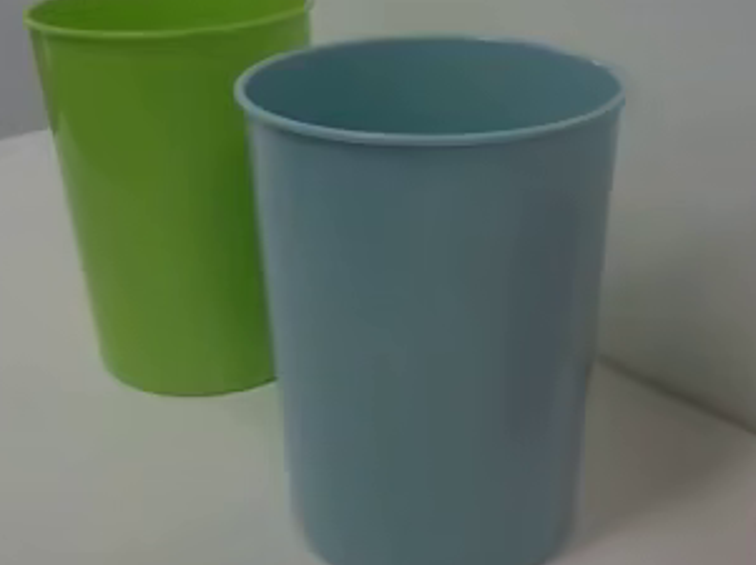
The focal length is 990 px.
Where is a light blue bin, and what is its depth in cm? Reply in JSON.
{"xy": [435, 259], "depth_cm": 37.4}
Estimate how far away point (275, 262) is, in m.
0.419
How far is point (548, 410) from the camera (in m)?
0.430
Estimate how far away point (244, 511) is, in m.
0.522
